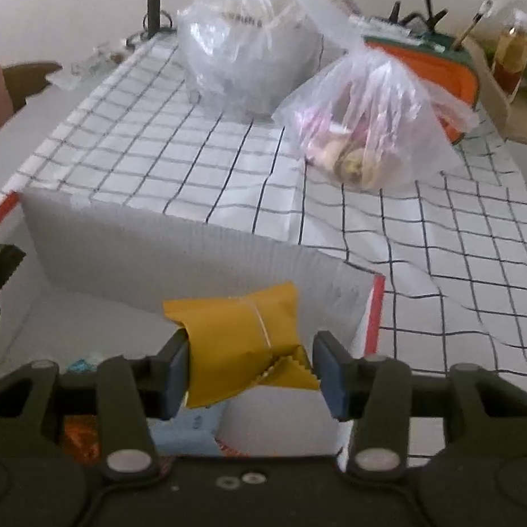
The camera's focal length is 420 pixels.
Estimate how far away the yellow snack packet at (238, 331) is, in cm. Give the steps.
Real size ≈ 3.2 cm
Opposite edges: (233, 297), (247, 389)
Apparent size = √((247 − 233)² + (389 − 297)²) = 93 px
Depth = focal length × real size / apparent size = 420 × 3.2 / 93 = 14.5 cm
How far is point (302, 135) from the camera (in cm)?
49.7
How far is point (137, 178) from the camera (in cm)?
47.3
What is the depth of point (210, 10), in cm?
51.7
